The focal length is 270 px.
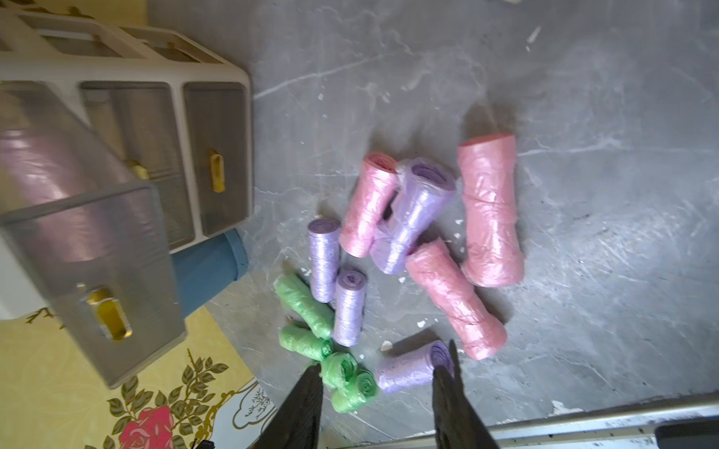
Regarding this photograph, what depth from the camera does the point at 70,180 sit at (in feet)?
0.577

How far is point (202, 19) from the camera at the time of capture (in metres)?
0.345

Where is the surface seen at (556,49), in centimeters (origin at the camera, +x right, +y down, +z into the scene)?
(11.9, -9.9, 15.7)

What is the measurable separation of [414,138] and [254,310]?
0.494 meters

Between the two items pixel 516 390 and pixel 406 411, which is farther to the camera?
pixel 406 411

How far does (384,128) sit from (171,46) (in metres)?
0.295

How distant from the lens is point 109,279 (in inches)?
7.33

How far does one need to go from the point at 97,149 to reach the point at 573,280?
13.69 inches

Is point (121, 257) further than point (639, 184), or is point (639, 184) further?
point (121, 257)

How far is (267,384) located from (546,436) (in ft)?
2.093

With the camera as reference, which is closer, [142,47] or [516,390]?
[516,390]

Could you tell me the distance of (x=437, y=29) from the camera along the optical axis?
0.630ft

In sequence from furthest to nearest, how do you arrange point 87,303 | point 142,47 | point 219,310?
point 219,310
point 142,47
point 87,303

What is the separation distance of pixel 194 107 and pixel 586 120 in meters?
0.340

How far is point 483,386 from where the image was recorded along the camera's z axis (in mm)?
277

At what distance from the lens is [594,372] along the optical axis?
20.6cm

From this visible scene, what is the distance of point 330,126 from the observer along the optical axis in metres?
0.281

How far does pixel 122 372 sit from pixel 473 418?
0.280 meters

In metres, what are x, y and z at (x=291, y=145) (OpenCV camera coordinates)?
(-0.079, -0.088, 0.325)

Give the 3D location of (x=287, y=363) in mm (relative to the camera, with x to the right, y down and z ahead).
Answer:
(-151, 275, 572)

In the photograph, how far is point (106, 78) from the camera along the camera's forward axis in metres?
0.230

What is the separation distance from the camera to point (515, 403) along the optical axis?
261mm

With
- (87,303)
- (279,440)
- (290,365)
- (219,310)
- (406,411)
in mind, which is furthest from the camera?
(219,310)
